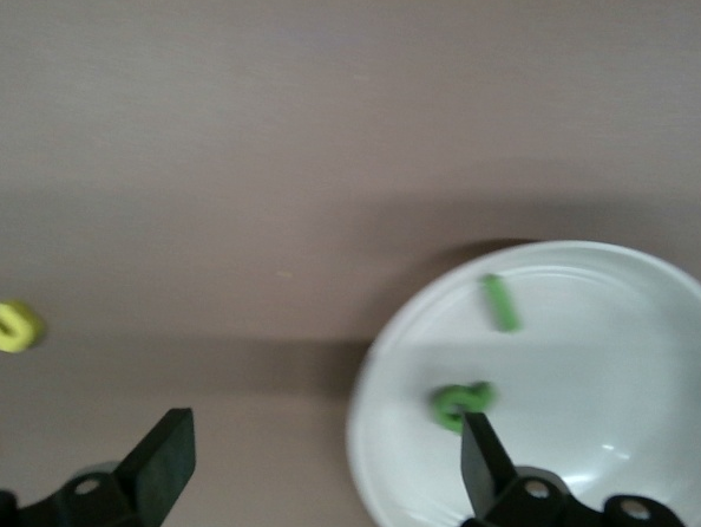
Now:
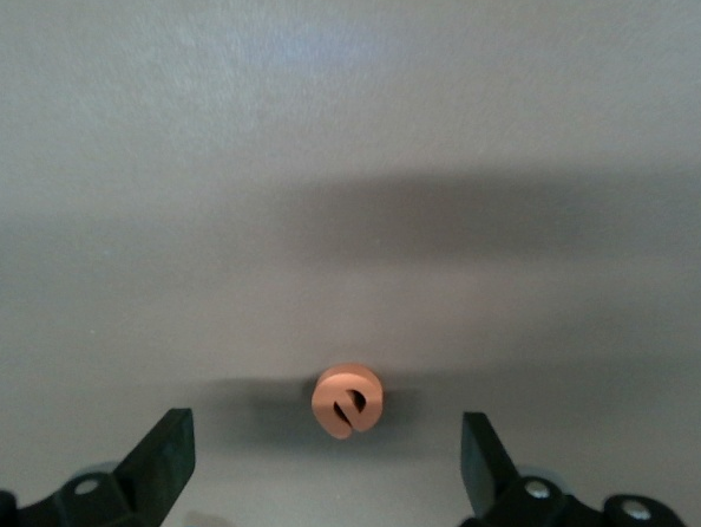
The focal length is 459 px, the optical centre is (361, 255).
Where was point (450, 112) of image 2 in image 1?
[1, 301]
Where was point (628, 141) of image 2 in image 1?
[106, 327]
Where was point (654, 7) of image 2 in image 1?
[109, 258]
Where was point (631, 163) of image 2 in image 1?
[110, 340]
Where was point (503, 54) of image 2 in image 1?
[28, 273]
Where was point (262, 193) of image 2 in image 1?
out of view
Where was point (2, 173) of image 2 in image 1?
out of view
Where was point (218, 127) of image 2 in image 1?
out of view
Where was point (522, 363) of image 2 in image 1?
[63, 448]
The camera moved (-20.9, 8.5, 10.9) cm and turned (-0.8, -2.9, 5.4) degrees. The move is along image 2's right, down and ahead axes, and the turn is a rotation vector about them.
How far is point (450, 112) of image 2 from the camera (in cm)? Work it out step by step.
Match in image 1: (1, 301)
Lens distortion: small
With the camera's turn undone = (1, 301) rotated by (0.8, 2.9, -5.4) degrees = (43, 324)
Parallax in x = 43 - 450 = -407 px
Pixels from centre = 43 - 361 = -318 px
Depth = (focal length * move right - pixels from centre * move ahead) / parallax = (459 * (-20.9) - (-318) * 10.9) / (-407) = (-9593.1 - (-3466.2)) / (-407) = -6126.9 / (-407) = 15.1 cm
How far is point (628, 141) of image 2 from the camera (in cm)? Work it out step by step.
Match in image 1: (106, 327)
Lens distortion: small
With the camera's turn undone = (106, 327) rotated by (0.8, 2.9, -5.4) degrees = (143, 341)
Parallax in x = 143 - 628 = -485 px
Pixels from centre = 143 - 361 = -218 px
Depth = (focal length * move right - pixels from centre * move ahead) / parallax = (459 * (-20.9) - (-218) * 10.9) / (-485) = (-9593.1 - (-2376.2)) / (-485) = -7216.9 / (-485) = 14.9 cm
